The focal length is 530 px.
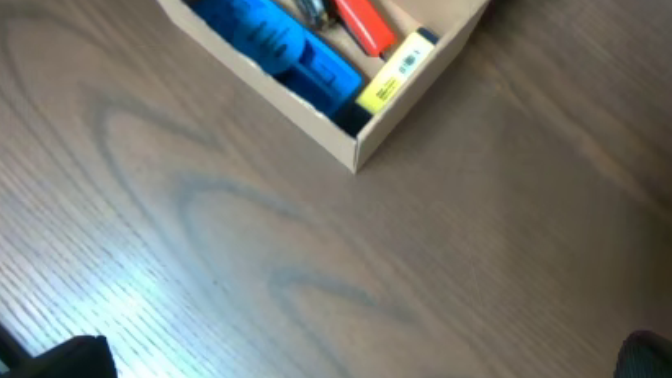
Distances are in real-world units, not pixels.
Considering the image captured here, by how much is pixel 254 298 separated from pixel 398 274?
0.354 ft

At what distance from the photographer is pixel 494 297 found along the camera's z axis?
1.292 feet

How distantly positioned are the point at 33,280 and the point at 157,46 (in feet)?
0.65

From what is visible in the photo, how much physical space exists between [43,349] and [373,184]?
0.27m

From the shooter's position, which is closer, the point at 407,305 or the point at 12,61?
the point at 407,305

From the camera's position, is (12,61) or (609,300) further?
(12,61)

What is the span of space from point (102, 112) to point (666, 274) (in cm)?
45.3

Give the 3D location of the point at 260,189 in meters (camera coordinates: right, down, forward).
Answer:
(-0.057, 0.000, 0.408)

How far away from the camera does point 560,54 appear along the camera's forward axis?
42.2 cm

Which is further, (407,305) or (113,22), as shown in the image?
(113,22)

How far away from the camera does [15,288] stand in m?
0.40

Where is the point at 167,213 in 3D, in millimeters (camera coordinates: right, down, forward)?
(-126, 18, 405)

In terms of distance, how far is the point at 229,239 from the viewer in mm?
402

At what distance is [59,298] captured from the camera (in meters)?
0.40

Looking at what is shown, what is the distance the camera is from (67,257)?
40.1 centimetres

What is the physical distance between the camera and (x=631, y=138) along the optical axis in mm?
412

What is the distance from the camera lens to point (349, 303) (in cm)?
39.4

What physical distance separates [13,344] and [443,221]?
327 millimetres

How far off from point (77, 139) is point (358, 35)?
23.0 cm

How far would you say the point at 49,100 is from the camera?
0.42 m

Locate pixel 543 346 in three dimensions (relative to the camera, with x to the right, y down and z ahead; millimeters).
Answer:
(154, 117, 388)
